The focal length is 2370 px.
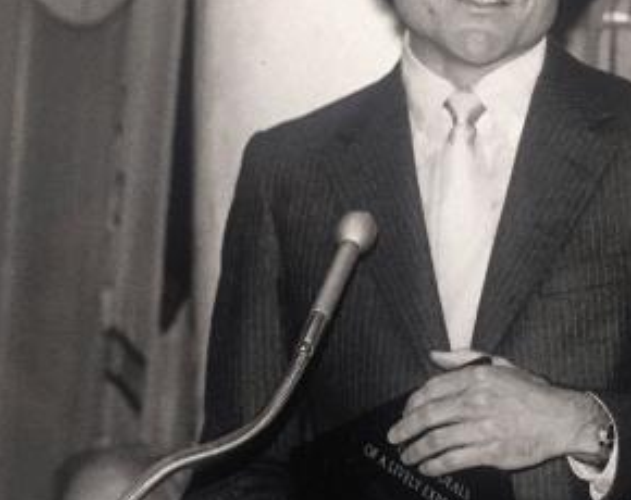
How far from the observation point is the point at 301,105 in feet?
14.1

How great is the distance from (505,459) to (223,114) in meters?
0.84

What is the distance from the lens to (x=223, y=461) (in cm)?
412

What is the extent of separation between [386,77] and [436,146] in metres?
0.16

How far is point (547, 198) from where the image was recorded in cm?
419

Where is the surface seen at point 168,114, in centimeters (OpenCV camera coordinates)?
(-27, -25, 442)

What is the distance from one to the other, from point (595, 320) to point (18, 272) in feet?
3.59

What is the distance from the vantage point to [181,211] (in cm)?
440

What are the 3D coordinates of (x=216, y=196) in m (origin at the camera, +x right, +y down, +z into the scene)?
(-0.18, -0.10, 4.33)

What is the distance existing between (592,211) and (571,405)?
1.18 feet

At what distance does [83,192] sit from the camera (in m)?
4.43

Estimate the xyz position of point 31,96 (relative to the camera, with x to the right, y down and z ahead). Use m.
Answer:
(-0.53, -0.29, 4.44)

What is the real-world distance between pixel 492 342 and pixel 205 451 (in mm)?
1074

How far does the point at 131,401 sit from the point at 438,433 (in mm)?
647

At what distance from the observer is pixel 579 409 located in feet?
13.2

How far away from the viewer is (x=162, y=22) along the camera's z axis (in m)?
4.41

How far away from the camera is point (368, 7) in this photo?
4288 mm

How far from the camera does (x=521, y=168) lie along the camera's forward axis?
423cm
